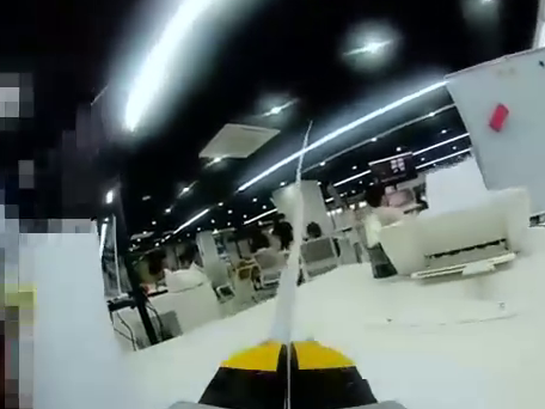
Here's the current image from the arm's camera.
depth of the white printer at (453, 240)
0.506 meters.
Can you tell how far the surface at (99, 126) is from the camera?
0.701 meters.
Camera-wise, the surface at (190, 282) or the surface at (403, 139), which is closer?
The surface at (190, 282).
depth from camera for the surface at (383, 297)
0.497 meters.
Between the surface at (190, 282) and the white printer at (453, 240), how far is it?
1.973 meters.
Which is nearer to the camera, would you say: the surface at (458, 402) or the surface at (424, 46)?
The surface at (458, 402).
How distant is the surface at (99, 126) from the surface at (458, 402)?
1.064 meters.
How far away does the surface at (195, 368) sit from the point where this was shot?
0.367 meters.
